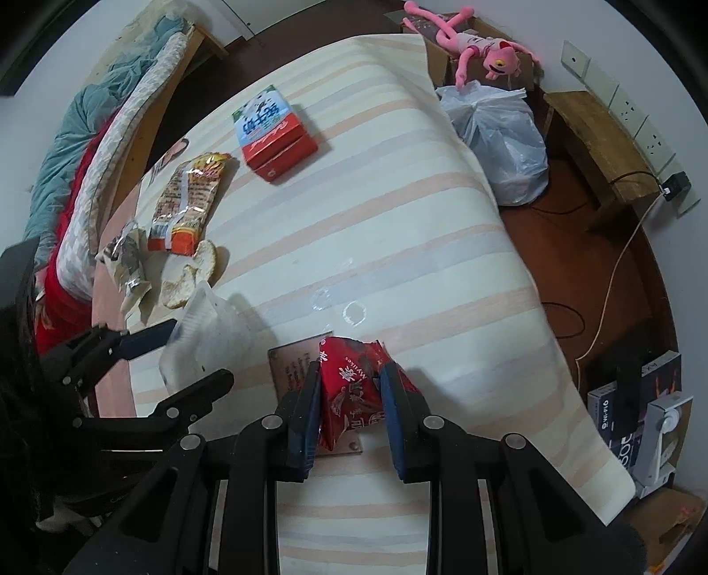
depth at point 392,331 (centimeters):
14.5
striped tablecloth pixel:
398,221
the brown card depth from viewpoint (centimeters):
16.2
depth order the crumpled foil wrapper @ 126,261 vs point 323,291 - farther:
crumpled foil wrapper @ 126,261
the orange snack bag @ 190,199 z distance from camera (centimeters):
21.0
